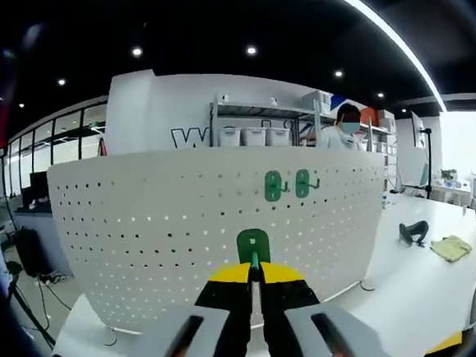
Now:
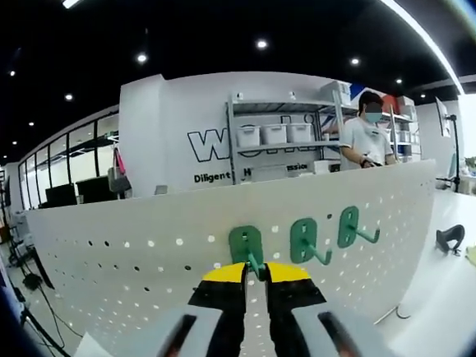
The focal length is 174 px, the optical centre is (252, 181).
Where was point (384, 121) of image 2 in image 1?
[362, 132]
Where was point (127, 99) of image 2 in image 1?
[116, 90]
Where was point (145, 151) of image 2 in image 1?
[130, 144]
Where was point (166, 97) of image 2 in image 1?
[155, 93]
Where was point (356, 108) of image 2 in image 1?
[334, 117]
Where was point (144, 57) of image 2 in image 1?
[139, 51]
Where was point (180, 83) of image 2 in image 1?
[169, 80]
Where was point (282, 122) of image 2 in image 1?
[262, 126]
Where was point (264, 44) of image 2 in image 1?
[253, 50]
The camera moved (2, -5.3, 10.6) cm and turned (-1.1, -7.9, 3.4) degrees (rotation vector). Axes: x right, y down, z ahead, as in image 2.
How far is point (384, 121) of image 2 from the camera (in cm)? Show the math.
In image 1: (362, 132)
Lens distortion: too large to triangulate
Estimated depth ≈ 273.6 cm
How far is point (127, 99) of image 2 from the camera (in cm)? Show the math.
In image 1: (116, 90)
Lens distortion: too large to triangulate
Estimated depth ≈ 188.4 cm
